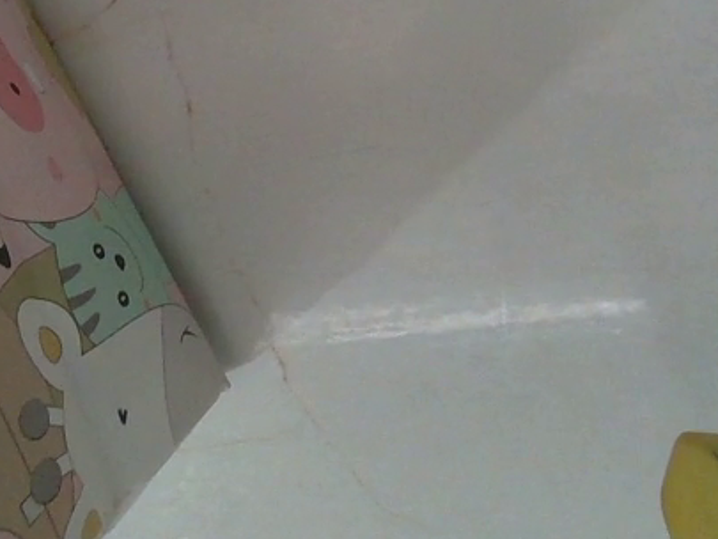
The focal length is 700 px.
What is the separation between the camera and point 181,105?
0.599 feet

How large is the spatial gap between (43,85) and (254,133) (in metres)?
0.055

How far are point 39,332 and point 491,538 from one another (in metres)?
0.142

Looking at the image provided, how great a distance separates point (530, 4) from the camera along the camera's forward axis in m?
0.158

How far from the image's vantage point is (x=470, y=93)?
167 mm

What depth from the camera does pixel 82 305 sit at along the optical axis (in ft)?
0.499

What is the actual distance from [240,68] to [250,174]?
28 mm

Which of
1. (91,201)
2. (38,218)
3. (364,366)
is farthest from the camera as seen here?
(364,366)

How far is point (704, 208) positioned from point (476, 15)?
70 mm

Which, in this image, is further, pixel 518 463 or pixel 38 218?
pixel 518 463

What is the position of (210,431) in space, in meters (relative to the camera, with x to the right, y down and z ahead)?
(-0.047, 0.050, 0.219)

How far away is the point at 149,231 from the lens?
0.650 feet

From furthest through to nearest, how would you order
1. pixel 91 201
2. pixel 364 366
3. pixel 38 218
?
pixel 364 366 > pixel 91 201 > pixel 38 218

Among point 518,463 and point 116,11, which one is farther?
point 518,463

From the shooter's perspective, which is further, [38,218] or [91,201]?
[91,201]

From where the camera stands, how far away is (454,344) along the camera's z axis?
192 mm

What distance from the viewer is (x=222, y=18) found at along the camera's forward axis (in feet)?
0.564

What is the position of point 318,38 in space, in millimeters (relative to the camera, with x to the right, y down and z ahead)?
(-10, -58, 169)

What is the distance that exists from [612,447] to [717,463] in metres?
0.110

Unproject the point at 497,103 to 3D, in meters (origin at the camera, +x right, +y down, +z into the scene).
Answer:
(0.033, -0.040, 0.167)

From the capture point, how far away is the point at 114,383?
0.506 feet

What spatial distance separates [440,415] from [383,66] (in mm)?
97

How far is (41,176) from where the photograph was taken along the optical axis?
15.5 centimetres
